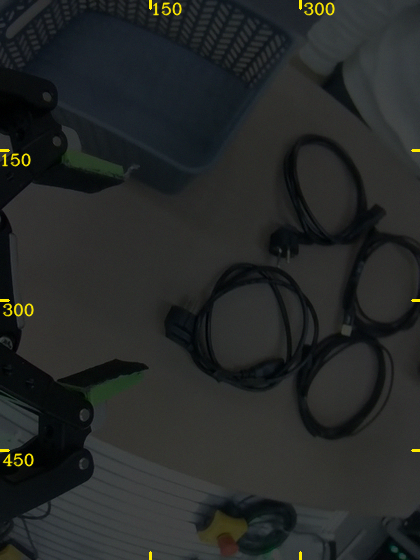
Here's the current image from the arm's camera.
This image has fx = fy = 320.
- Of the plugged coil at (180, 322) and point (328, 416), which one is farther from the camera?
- point (328, 416)
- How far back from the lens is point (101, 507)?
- approximately 0.493 m
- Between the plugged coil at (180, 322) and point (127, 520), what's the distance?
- approximately 0.488 m
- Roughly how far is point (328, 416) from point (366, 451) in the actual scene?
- approximately 0.137 m
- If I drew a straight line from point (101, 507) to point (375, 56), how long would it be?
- approximately 0.958 m
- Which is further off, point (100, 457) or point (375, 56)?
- point (100, 457)
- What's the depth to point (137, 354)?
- approximately 0.364 m
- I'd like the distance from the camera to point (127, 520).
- approximately 0.505 m
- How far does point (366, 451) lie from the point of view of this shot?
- approximately 0.454 m
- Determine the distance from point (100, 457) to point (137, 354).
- approximately 0.285 m
